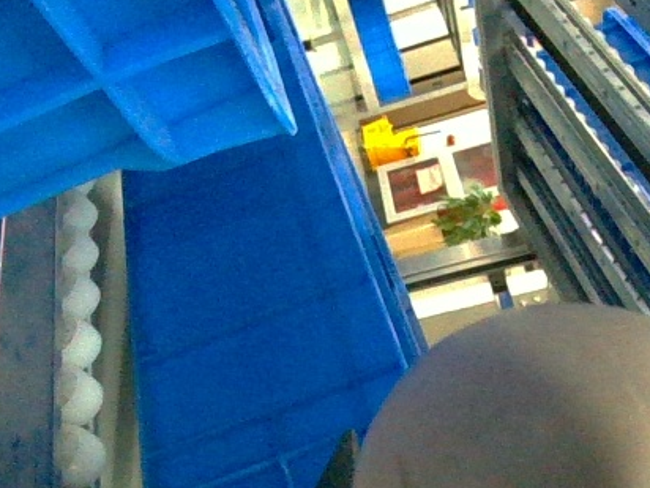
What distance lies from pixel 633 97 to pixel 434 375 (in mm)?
785

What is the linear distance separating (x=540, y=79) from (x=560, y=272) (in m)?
0.38

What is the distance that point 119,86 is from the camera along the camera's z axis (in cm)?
12.5

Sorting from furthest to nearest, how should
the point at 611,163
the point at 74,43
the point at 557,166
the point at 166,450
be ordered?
the point at 557,166, the point at 611,163, the point at 166,450, the point at 74,43

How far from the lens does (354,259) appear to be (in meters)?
0.39

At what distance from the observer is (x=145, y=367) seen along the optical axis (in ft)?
1.24

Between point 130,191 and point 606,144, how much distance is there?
70.6cm

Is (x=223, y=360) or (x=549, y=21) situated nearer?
(x=223, y=360)

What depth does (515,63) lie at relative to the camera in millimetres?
1099

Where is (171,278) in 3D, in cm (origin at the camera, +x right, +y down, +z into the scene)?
(-9.9, 2.3, 41.5)

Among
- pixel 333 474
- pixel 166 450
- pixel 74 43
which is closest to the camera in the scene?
pixel 333 474

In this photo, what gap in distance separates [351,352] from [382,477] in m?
0.28

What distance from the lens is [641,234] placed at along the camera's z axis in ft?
2.80

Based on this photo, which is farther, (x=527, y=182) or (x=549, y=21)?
(x=527, y=182)

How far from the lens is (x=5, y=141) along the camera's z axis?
13.4 cm

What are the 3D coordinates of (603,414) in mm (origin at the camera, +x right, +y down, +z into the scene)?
(28, 17, 61)

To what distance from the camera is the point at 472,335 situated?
7.7 centimetres

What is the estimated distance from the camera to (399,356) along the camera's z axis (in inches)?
13.36

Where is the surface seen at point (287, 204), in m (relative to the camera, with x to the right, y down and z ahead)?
(-0.024, -0.025, 0.426)

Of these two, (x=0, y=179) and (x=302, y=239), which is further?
(x=302, y=239)

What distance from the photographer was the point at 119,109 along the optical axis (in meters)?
0.13

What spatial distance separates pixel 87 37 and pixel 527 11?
3.276 ft
